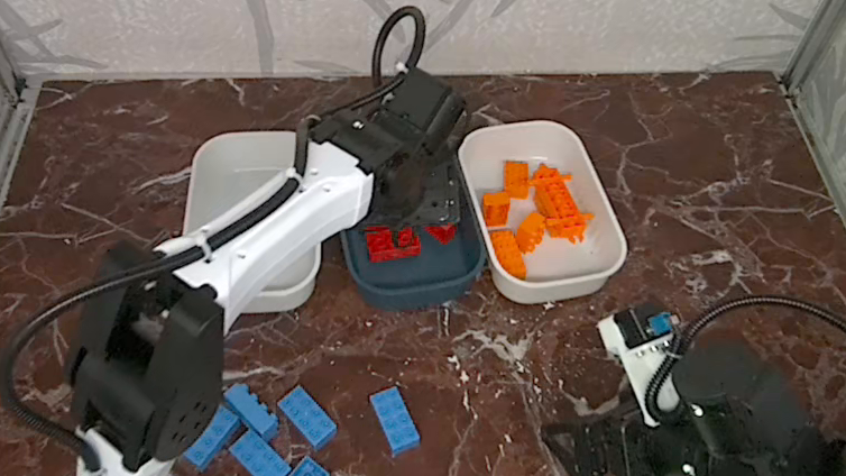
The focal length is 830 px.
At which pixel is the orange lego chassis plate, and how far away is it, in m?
(557, 203), 1.035 m
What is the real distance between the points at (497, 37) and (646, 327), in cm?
64.5
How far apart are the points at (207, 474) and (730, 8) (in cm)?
93.7
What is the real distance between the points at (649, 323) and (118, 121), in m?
0.807
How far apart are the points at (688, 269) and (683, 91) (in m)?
0.313
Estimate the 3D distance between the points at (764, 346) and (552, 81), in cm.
47.5
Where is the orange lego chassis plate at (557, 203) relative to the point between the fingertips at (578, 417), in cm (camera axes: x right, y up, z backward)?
4.5, 17.6, -28.4
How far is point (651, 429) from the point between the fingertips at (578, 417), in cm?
10.4
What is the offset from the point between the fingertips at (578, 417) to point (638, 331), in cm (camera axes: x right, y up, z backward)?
2.4, 9.8, 9.5
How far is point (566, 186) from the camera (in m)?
1.059
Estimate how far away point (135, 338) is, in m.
0.562
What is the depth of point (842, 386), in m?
0.930
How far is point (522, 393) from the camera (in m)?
0.925
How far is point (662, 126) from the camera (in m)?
1.179
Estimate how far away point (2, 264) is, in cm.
103.4
